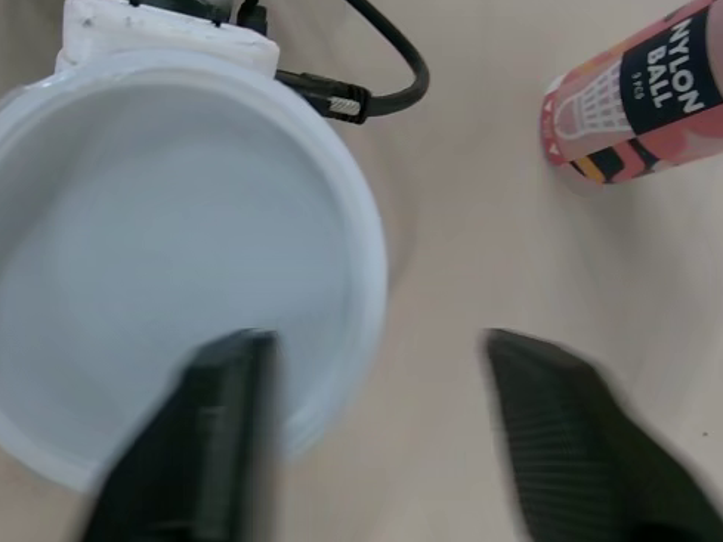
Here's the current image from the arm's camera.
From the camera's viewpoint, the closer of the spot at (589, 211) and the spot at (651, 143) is the spot at (651, 143).
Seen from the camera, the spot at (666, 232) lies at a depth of 0.34 metres.
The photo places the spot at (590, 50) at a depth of 0.33 metres.
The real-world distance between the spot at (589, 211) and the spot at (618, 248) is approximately 0.03 metres.
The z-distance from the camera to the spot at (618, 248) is 0.33 metres.
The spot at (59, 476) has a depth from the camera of 0.08 metres.
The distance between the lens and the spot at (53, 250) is 0.10 metres.
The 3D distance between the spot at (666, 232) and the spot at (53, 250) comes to 0.34 metres.
